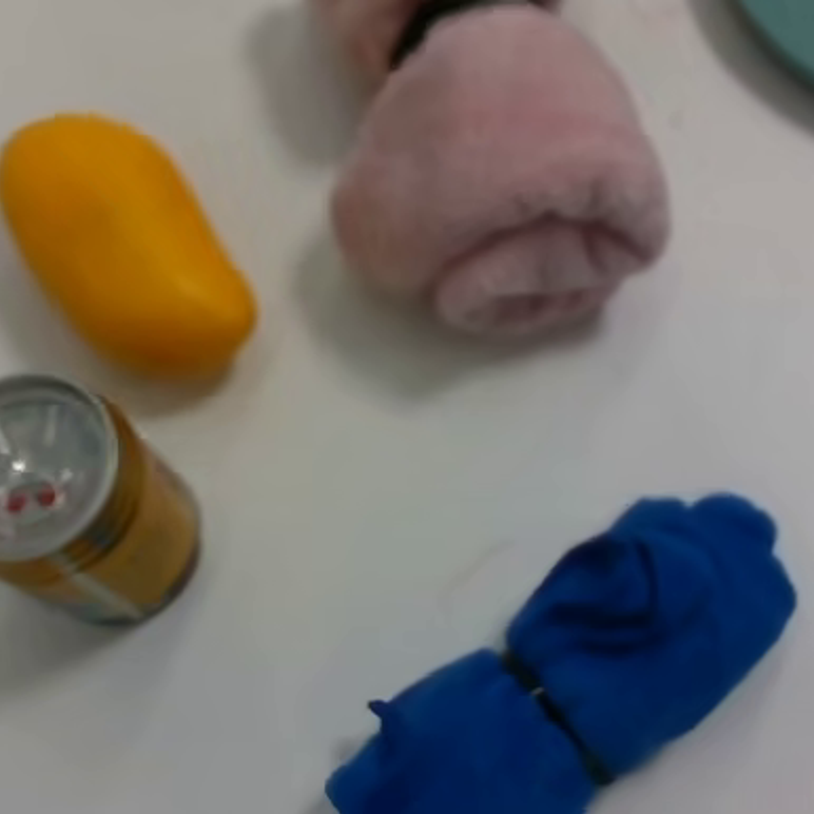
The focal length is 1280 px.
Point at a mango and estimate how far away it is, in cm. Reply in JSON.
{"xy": [125, 241], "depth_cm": 48.2}
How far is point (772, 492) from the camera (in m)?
0.454
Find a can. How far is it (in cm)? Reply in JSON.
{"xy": [62, 505], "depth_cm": 40.5}
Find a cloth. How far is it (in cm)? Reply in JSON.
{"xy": [568, 707], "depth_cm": 39.5}
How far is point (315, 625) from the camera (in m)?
0.478
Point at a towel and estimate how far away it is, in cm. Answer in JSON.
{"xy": [505, 190], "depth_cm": 41.7}
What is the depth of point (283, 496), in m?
0.496
